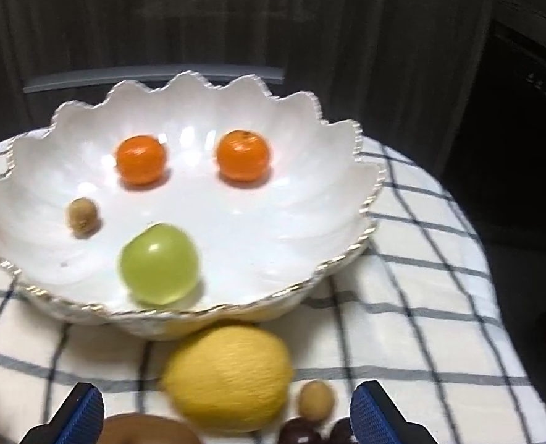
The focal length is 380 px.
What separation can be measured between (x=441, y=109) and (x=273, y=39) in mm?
404

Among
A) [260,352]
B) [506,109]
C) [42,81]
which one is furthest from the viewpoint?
[42,81]

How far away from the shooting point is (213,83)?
0.759m

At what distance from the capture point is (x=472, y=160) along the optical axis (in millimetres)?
738

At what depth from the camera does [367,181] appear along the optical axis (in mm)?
258

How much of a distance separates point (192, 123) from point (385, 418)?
0.331m

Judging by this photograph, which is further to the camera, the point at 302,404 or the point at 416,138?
the point at 416,138

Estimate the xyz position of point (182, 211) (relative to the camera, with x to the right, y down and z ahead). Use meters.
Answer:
(-0.071, -0.009, 0.298)

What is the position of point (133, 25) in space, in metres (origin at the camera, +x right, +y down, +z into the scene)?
(-0.262, -0.410, 0.662)

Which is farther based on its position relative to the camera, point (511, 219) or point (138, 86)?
point (511, 219)

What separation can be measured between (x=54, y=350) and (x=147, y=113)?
0.792 ft

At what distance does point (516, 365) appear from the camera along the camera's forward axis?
22.5 cm

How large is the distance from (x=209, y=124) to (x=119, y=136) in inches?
3.47

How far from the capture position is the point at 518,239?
2.268 ft

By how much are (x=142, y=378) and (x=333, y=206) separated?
176 mm

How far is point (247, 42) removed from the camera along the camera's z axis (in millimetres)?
707

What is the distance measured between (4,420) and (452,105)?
36.69 inches

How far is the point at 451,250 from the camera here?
0.308 meters

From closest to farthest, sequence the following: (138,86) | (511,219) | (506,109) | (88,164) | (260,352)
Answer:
(260,352), (88,164), (138,86), (506,109), (511,219)

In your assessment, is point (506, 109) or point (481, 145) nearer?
point (506, 109)

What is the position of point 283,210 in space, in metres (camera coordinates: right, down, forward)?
(0.008, -0.009, 0.308)

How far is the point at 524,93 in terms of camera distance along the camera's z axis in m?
0.539

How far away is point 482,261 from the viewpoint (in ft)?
1.000
